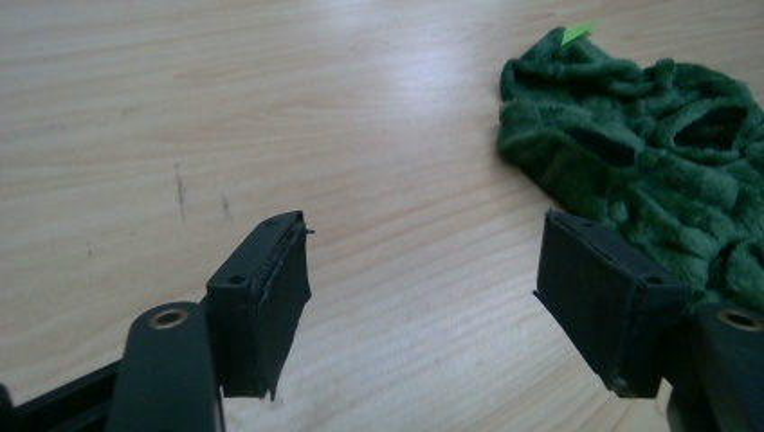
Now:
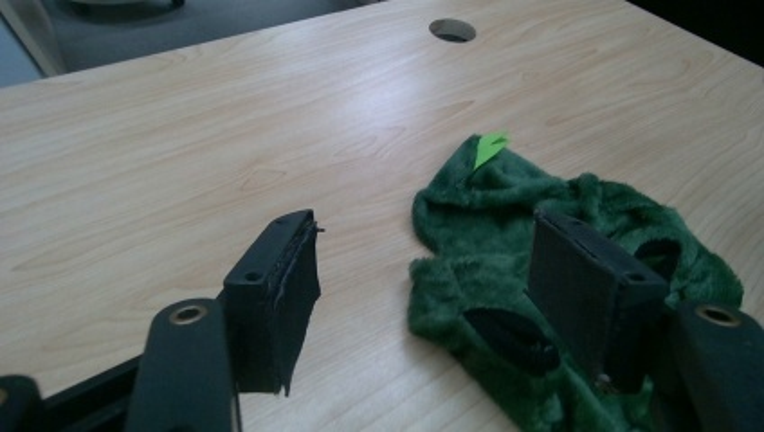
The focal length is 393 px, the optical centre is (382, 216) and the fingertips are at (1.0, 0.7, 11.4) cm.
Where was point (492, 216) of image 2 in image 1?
[570, 93]
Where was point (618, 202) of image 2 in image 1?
[692, 77]
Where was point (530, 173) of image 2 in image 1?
[608, 62]
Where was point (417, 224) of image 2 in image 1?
[504, 87]
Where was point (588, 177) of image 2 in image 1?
[665, 61]
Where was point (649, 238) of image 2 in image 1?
[718, 105]
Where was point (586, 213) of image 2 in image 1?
[660, 86]
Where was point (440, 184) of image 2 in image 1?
[528, 58]
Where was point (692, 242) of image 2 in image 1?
[758, 108]
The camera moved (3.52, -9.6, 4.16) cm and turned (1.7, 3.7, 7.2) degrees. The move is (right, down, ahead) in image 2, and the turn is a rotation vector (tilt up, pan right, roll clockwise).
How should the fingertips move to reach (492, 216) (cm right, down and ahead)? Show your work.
In image 1: (570, 93)
Lens distortion: small
With the camera's turn undone = (570, 93) rotated by (-1.7, -3.7, -7.2) degrees = (523, 89)
Shift in y = 89 - 216 = -127 px
Pixels from centre = 89 - 216 = -127 px
Depth = (focal length · move down - pixels from centre · move ahead) / shift = (393 · (-9.6) - (-127) · 4.16) / (-127) = (-3772.8 - (-528.32)) / (-127) = -3244.48 / (-127) = 25.5 cm
Right of the camera = (x - centre x) · depth / focal length = (492 - 382) · 25.5 / 393 = 7.1 cm
Down from the camera = (y - centre y) · depth / focal length = (216 - 216) · 25.5 / 393 = 0.0 cm
Offset = (right, down, depth) - fingertips = (7.1, 0.0, 25.5) - (1.0, 0.7, 11.4) = (6.1, -0.7, 14.1) cm
Would closing now pinch that exact spot? no
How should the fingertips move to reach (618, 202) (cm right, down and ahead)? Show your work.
In image 1: (692, 77)
Lens distortion: small
With the camera's turn undone = (692, 77) rotated by (-1.7, -3.7, -7.2) degrees = (632, 62)
Shift in y = 62 - 202 = -140 px
Pixels from centre = 62 - 216 = -154 px
Depth = (focal length · move down - pixels from centre · move ahead) / shift = (393 · (-9.6) - (-154) · 4.16) / (-140) = (-3772.8 - (-640.64)) / (-140) = -3132.16 / (-140) = 22.4 cm
Right of the camera = (x - centre x) · depth / focal length = (618 - 382) · 22.4 / 393 = 13.5 cm
Down from the camera = (y - centre y) · depth / focal length = (202 - 216) · 22.4 / 393 = -0.8 cm
Offset = (right, down, depth) - fingertips = (13.5, -0.8, 22.4) - (1.0, 0.7, 11.4) = (12.5, -1.5, 11.0) cm
Would closing now pinch that exact spot? no
